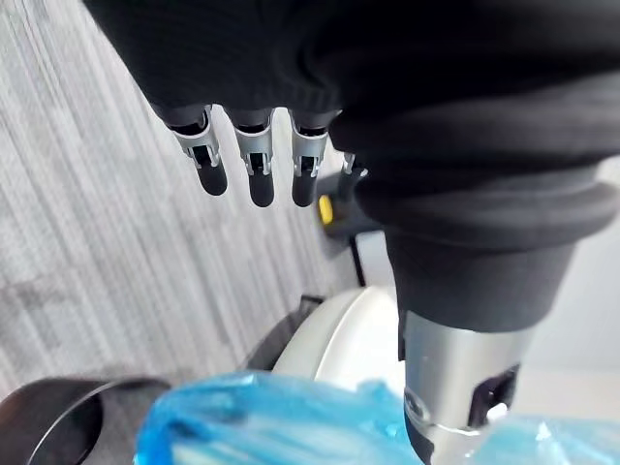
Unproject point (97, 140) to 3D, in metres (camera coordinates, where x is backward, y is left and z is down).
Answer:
(-0.597, 0.444, -0.208)

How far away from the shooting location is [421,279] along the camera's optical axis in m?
0.066

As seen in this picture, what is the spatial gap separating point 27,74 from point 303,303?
94.9 cm

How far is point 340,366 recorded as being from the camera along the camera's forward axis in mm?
681

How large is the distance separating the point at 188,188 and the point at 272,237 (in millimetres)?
340

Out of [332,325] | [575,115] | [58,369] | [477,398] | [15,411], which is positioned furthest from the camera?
[332,325]

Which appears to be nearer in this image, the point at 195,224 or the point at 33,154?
the point at 33,154

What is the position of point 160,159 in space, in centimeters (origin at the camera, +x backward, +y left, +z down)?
(-70.7, 37.5, -20.2)

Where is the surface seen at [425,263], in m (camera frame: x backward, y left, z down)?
(-0.064, -0.024, 0.005)

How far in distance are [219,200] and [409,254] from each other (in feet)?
2.782

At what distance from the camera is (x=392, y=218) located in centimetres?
6.3

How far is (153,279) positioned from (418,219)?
72.1 centimetres

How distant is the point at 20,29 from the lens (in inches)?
19.91

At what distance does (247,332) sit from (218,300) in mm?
149

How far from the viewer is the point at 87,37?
598 mm

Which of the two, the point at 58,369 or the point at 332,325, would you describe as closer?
the point at 58,369

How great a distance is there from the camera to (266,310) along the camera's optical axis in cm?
96.7

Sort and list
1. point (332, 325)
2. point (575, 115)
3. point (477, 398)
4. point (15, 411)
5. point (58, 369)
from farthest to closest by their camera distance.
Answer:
point (332, 325), point (58, 369), point (15, 411), point (477, 398), point (575, 115)

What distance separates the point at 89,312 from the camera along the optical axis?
0.552 metres

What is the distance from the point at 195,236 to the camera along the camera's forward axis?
768mm

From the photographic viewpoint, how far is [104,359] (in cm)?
56.3

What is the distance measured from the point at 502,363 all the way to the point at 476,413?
0.020 meters

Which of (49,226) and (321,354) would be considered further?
(321,354)
